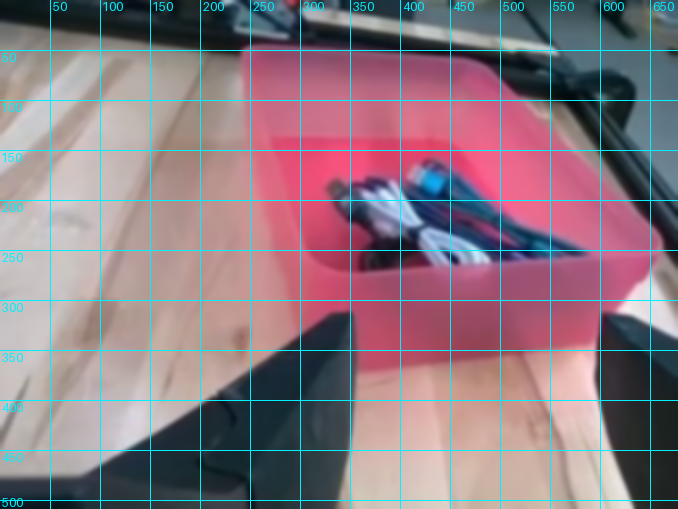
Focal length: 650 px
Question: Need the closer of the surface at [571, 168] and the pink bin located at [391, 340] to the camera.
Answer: the pink bin located at [391, 340]

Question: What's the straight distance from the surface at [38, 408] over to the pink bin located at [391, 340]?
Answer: 14.7 cm

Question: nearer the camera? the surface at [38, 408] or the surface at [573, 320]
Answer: the surface at [38, 408]

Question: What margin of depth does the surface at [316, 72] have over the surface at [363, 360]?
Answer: 17.1 cm

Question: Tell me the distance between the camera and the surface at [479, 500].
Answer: 26.3 cm

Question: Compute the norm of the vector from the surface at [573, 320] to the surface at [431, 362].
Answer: 7.7 cm

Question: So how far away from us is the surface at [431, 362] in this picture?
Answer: 31.9 cm

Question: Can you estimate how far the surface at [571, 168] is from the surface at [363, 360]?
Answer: 18.4 cm

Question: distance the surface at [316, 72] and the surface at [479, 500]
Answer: 32.5 cm

